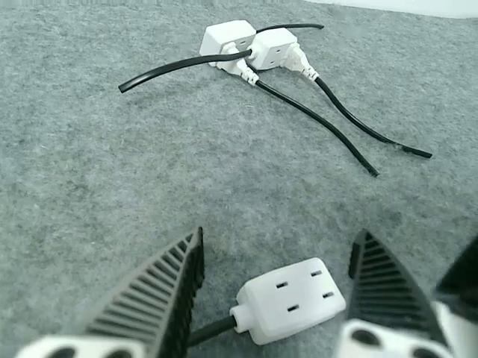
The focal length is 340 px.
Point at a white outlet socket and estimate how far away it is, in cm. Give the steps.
Pixel: (291, 300)
Endpoints: (235, 321), (334, 282)
Size in pixels = sqrt((334 - 235)**2 + (321 - 282)**2) = 106 px
Real size ~ 5.6 cm
Distance from the camera = focal length * real size / size in pixels = 340 * 5.6 / 106 = 18.0 cm
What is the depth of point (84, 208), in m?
0.189
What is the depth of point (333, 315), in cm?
17.1
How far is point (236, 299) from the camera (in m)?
0.179
